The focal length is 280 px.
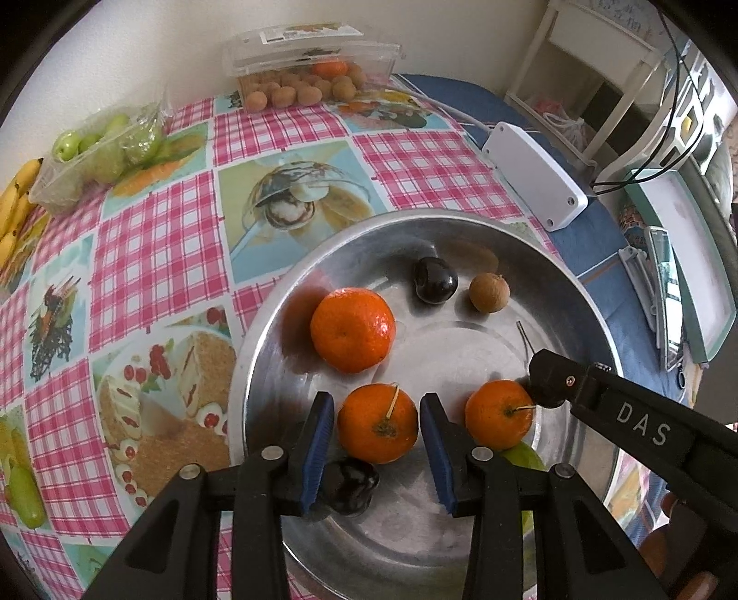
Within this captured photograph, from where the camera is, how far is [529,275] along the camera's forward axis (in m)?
0.168

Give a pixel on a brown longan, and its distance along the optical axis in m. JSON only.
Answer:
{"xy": [489, 292], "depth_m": 0.155}

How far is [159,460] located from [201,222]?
0.157 meters

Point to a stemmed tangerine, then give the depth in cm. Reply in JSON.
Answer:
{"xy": [377, 423], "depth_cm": 10.9}

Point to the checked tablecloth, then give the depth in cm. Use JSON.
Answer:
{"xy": [162, 240], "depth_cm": 15.4}

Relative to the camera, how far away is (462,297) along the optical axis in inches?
6.74

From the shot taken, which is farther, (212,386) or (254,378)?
(212,386)

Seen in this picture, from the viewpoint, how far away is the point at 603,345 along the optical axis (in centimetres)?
14.6

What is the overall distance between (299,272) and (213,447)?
10.1 cm

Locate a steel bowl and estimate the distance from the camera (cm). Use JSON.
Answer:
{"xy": [461, 226], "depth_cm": 15.7}

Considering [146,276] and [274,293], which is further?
[146,276]

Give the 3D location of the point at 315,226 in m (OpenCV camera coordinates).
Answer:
(-0.038, -0.065, 0.176)

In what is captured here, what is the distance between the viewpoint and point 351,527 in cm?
11.5

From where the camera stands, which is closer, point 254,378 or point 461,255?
point 254,378

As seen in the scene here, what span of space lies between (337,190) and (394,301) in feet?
0.315

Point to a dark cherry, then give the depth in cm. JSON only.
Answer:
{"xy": [351, 485], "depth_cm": 10.7}

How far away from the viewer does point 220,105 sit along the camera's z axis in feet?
0.740

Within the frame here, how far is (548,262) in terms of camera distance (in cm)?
15.8

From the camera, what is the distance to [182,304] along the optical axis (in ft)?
0.469

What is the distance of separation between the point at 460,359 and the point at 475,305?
0.111 feet

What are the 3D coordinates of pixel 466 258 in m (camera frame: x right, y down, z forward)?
(0.059, -0.042, 0.170)

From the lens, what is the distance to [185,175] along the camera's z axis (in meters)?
0.175
